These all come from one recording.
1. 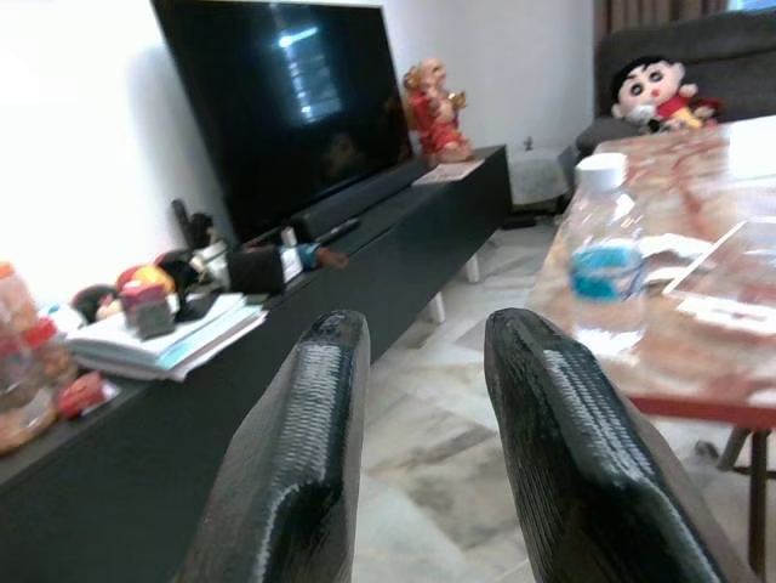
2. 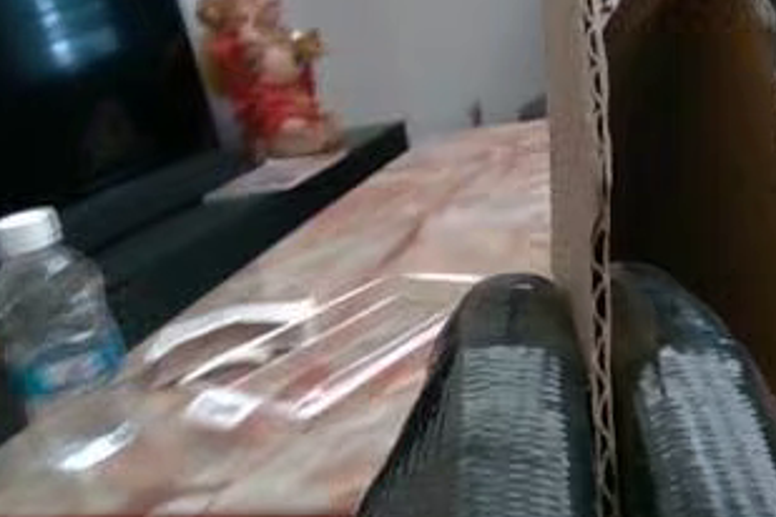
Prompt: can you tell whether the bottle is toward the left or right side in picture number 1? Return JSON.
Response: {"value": "right"}

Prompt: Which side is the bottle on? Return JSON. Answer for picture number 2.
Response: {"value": "left"}

